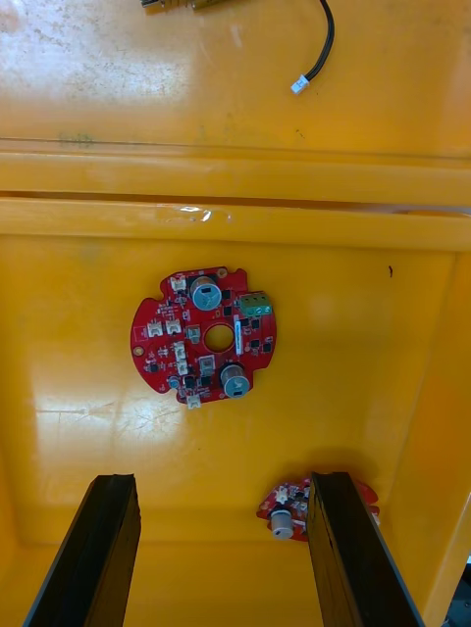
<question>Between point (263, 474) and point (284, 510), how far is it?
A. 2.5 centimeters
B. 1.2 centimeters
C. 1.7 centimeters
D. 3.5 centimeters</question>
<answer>D. 3.5 centimeters</answer>
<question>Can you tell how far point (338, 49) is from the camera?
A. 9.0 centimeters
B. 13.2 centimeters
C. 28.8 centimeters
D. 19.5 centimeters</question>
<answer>D. 19.5 centimeters</answer>
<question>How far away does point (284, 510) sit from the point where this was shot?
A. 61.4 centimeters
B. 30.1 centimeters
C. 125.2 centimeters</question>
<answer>B. 30.1 centimeters</answer>
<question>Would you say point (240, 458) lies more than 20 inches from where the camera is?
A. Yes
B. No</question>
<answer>B. No</answer>
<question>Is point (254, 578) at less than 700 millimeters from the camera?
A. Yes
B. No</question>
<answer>A. Yes</answer>
